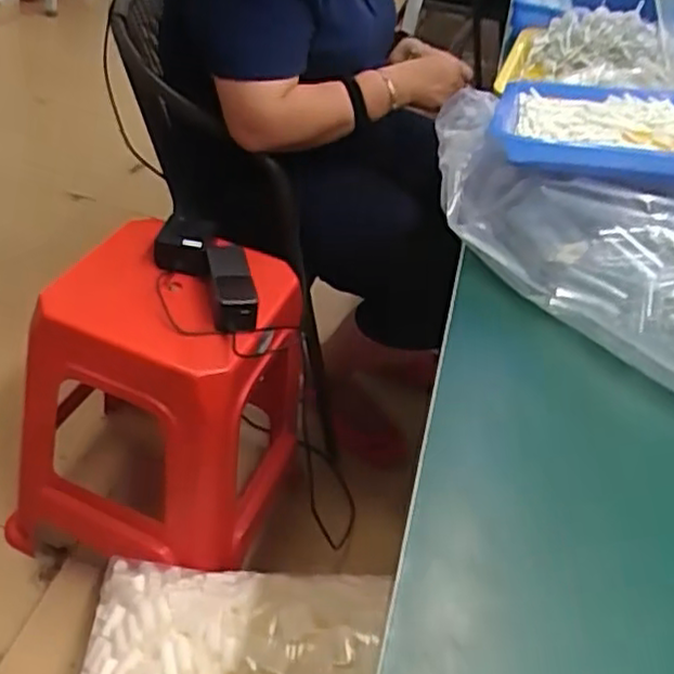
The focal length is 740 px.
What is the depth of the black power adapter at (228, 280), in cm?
101.6
